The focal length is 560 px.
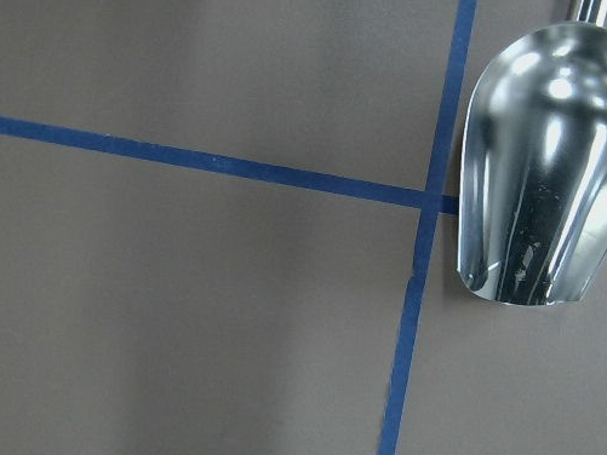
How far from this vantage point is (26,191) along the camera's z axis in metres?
0.328

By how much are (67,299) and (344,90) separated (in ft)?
0.646

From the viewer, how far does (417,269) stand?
0.314m

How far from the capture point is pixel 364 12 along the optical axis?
320 mm

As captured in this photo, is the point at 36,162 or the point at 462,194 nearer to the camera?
the point at 462,194

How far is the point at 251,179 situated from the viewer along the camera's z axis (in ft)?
1.052

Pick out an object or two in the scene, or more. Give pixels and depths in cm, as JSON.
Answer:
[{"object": "metal scoop", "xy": [560, 160], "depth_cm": 28.2}]

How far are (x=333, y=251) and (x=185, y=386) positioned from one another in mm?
113

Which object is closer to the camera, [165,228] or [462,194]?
[462,194]

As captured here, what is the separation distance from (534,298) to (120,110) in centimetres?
25.2

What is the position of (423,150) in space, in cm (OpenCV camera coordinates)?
(6.8, -4.4, 31.6)

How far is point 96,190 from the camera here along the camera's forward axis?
0.325 metres

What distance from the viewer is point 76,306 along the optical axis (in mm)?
324

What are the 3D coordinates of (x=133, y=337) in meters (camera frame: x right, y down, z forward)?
(-0.096, 0.062, 0.322)

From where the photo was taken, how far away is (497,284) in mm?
299

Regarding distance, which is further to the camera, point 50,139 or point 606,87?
point 50,139

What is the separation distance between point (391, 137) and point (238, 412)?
17.8 cm

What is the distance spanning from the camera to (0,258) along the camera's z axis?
0.327 meters
